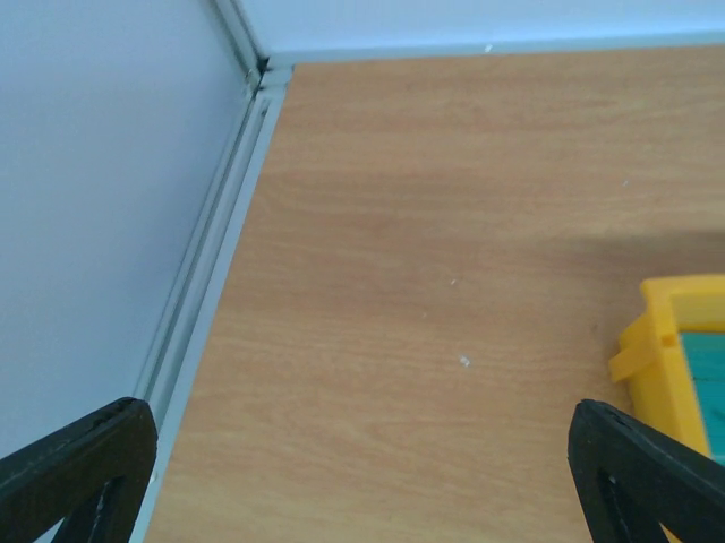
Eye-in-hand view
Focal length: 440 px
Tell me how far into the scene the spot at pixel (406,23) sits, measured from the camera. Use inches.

about 17.9 inches

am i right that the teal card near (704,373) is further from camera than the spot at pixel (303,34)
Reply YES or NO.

NO

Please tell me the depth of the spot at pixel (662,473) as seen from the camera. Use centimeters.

about 6.6 centimeters

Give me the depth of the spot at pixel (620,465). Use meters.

about 0.076 meters

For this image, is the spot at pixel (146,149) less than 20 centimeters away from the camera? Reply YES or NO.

NO

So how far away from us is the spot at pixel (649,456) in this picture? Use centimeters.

about 6.9 centimeters

